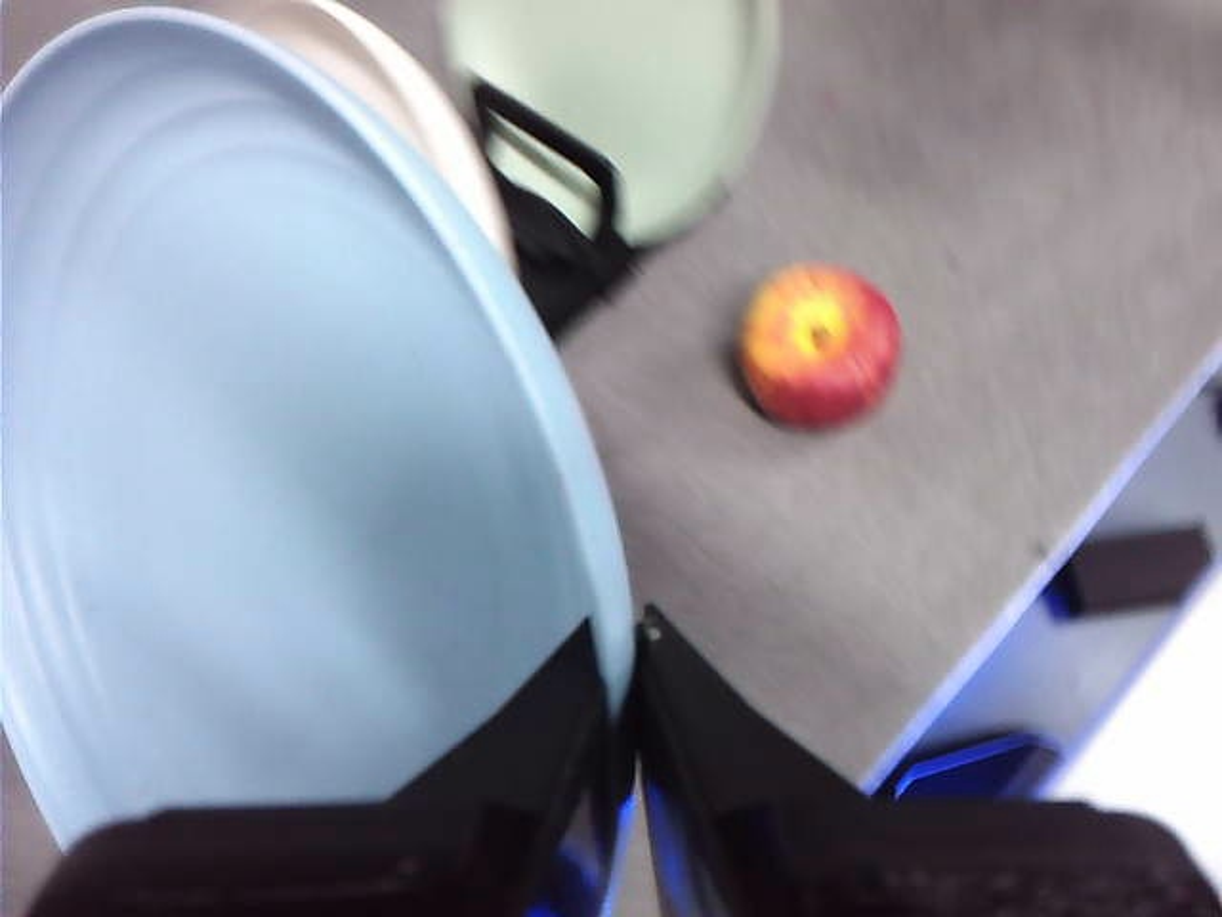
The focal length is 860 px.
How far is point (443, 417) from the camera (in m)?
0.15
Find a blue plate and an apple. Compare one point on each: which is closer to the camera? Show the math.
Blue plate: at (308, 507), depth ≈ 17.6 cm
Apple: at (821, 333), depth ≈ 40.6 cm
Compare the depths: 17.6 < 40.6
Closer: blue plate
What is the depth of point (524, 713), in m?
0.10
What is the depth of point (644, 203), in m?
0.45
